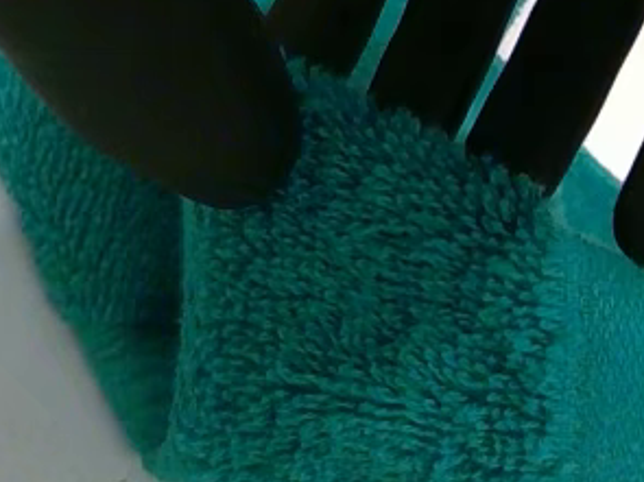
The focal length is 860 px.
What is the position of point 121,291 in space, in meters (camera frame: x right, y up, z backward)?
(-0.033, -0.008, -0.146)

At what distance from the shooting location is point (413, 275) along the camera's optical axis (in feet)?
0.404

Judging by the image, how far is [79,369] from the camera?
5.69 inches

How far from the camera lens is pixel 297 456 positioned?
0.422ft

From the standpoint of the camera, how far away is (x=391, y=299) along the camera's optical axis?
12.4 centimetres

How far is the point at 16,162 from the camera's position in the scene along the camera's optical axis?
15.4 cm

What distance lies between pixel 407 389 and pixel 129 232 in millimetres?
53

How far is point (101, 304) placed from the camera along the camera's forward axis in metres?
0.146

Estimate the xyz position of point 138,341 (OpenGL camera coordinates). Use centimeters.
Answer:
(-3.0, -1.7, -14.6)

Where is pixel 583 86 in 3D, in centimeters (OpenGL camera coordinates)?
(4.0, 2.4, -13.0)

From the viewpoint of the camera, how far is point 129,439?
142mm

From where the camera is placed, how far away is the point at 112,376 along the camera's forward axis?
0.144m

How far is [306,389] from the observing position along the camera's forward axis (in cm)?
12.6
